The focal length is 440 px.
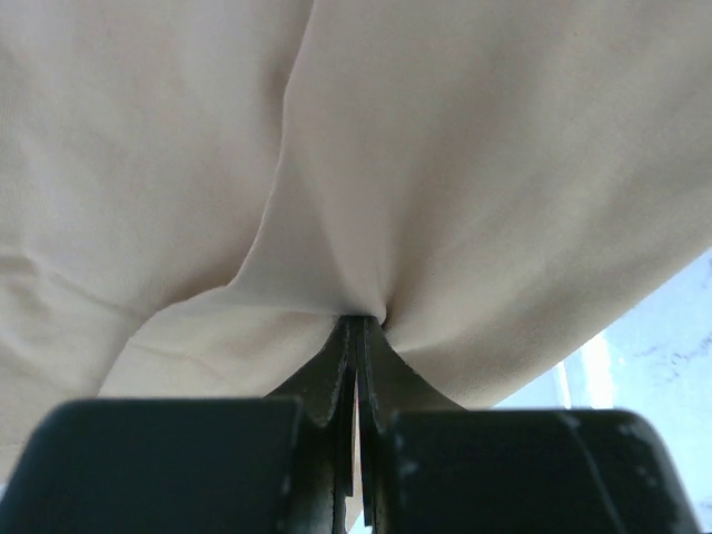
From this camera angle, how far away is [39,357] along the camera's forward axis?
165mm

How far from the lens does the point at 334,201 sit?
0.423 ft

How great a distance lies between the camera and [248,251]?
0.14 meters

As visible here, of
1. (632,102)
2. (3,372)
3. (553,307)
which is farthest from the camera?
(3,372)

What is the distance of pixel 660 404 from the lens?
0.497ft

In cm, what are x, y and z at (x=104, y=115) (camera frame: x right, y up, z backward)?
(-7.7, 4.6, -12.8)

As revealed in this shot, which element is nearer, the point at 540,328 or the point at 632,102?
the point at 632,102

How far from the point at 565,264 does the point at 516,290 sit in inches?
0.64

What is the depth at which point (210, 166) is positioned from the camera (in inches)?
5.17

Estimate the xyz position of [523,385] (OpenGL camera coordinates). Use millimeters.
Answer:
(55, -40, -149)

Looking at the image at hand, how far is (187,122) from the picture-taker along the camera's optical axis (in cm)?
12.7

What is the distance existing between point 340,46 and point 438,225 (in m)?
0.06

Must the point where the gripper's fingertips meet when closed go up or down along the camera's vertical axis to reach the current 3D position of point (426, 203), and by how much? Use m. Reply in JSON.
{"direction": "up", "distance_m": 0.038}

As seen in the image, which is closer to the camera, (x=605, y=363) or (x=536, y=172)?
(x=536, y=172)

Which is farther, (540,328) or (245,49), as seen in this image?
(540,328)

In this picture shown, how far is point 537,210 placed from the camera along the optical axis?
4.91 inches

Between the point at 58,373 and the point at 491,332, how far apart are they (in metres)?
0.16

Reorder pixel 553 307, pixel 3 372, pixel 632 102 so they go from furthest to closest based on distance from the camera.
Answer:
pixel 3 372 > pixel 553 307 > pixel 632 102

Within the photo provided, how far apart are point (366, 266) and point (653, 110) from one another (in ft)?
0.29

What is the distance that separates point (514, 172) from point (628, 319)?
0.202ft

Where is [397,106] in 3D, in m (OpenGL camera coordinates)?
(0.010, 0.044, -0.119)

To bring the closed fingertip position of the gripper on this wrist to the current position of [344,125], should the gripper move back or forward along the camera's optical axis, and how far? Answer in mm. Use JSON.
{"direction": "back", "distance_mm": 28}

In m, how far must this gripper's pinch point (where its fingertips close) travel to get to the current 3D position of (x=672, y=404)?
0.11

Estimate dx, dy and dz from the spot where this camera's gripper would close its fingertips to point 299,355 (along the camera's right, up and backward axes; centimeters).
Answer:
(-2.1, -1.2, -0.7)

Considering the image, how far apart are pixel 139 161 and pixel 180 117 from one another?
0.066 feet

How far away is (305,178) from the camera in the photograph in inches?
4.96

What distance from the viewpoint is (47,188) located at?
5.40 inches
